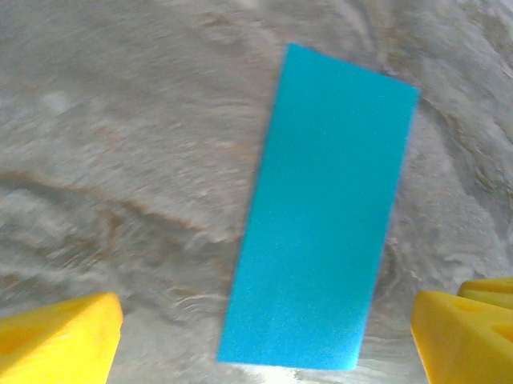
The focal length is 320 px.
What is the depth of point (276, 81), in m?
0.189
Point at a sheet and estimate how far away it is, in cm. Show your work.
Location: (321, 208)
Opposite edges: (284, 365), (354, 65)
Size in pixels = √((354 - 284)² + (365 - 65)²) = 308 px
Physical size ≈ 20.1 cm
Distance from the camera = focal length × physical size / size in pixels = 320 × 20.1 / 308 = 20.9 cm
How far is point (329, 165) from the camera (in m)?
0.205
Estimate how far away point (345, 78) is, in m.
0.206
